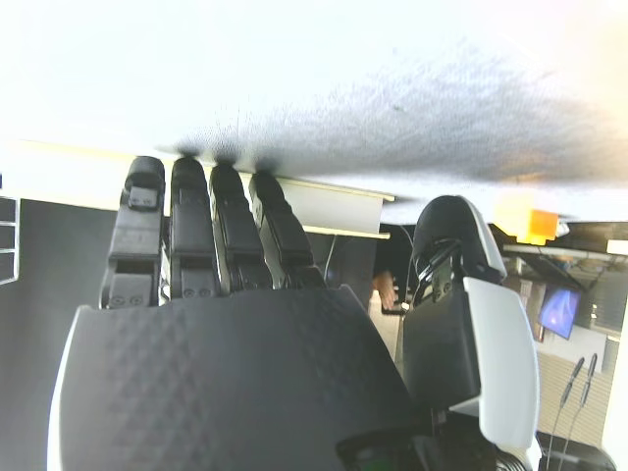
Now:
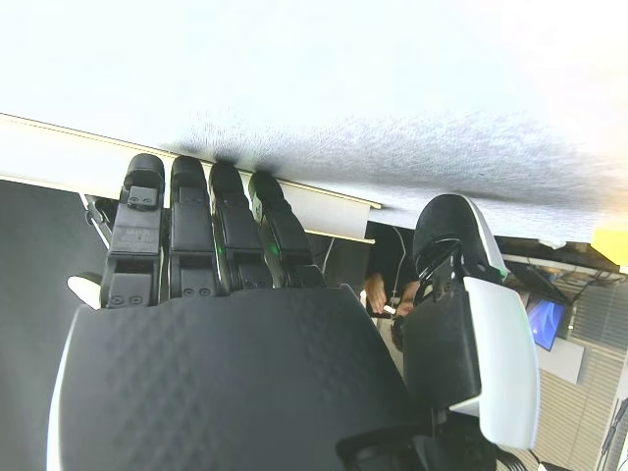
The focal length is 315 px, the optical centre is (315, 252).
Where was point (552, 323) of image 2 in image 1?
[570, 312]
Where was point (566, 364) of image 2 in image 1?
[589, 353]
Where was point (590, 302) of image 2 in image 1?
[607, 288]
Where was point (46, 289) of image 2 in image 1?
[88, 294]
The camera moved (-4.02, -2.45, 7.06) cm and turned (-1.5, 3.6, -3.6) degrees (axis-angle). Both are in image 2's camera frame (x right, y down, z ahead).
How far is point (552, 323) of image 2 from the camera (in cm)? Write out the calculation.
Match in image 1: (570, 312)
Lens distortion: too large to triangulate
Depth ≈ 159.0 cm
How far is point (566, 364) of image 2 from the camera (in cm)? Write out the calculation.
Match in image 1: (589, 353)
Lens distortion: too large to triangulate
Depth ≈ 166.1 cm
